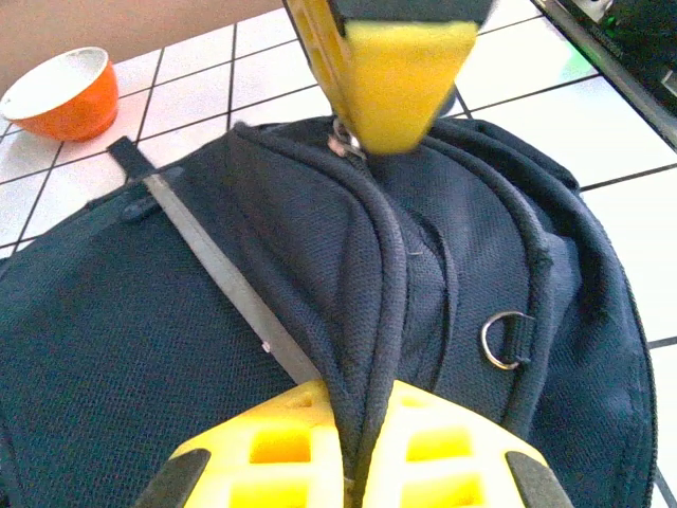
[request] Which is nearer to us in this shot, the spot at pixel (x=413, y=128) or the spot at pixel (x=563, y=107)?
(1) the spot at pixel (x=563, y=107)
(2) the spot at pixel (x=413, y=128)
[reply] (2)
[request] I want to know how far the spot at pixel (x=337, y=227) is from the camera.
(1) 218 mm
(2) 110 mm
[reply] (2)
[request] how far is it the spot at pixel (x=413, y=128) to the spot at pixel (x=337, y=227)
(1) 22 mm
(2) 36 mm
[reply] (2)
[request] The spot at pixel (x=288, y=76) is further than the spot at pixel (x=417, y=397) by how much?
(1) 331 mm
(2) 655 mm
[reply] (1)
